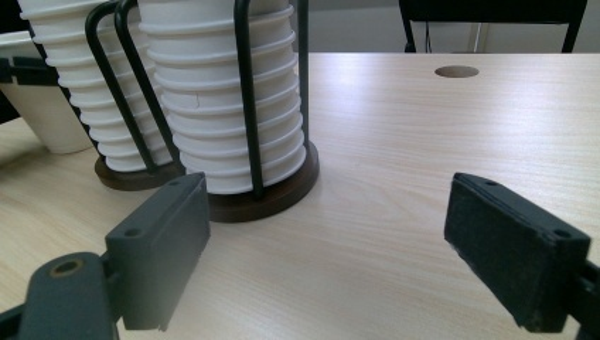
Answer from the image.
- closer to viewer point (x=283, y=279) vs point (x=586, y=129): Point (x=283, y=279).
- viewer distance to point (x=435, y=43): 1.394 metres.
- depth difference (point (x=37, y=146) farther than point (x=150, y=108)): 0.153 metres.
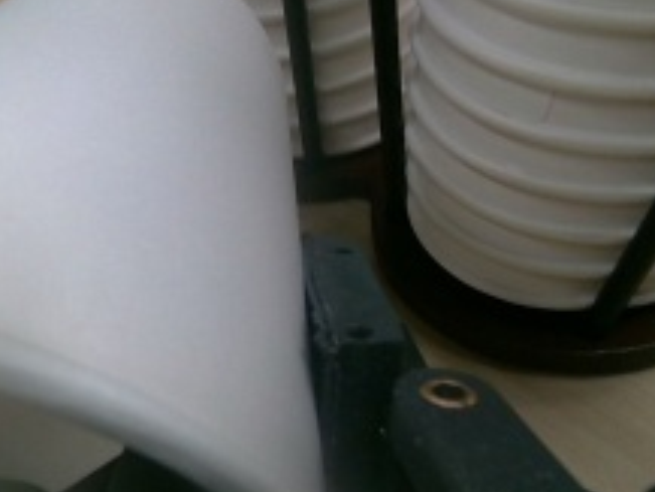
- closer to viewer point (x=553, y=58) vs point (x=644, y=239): Point (x=553, y=58).
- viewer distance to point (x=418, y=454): 0.064 metres.
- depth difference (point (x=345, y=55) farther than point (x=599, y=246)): 0.042 metres.
